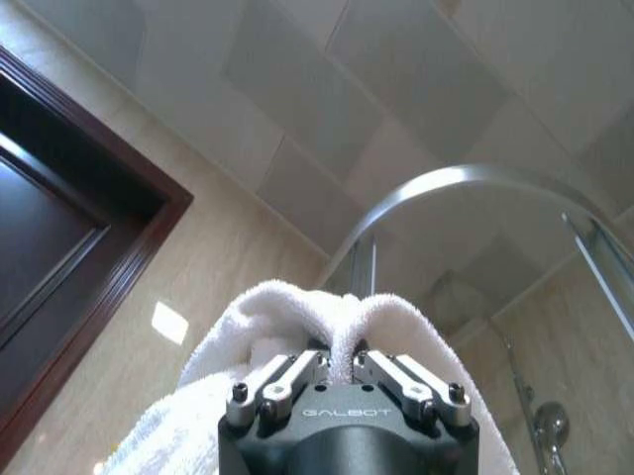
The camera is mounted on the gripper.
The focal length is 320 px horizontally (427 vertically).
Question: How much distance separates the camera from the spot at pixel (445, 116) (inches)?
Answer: Around 45.1 inches.

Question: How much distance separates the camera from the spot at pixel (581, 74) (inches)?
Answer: Around 40.0 inches.

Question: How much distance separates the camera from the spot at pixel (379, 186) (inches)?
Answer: Around 51.5 inches.

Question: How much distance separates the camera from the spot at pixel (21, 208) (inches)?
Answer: Around 39.6 inches.

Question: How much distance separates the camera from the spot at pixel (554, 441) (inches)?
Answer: Around 41.2 inches.

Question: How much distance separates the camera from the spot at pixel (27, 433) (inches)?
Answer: Around 26.9 inches.

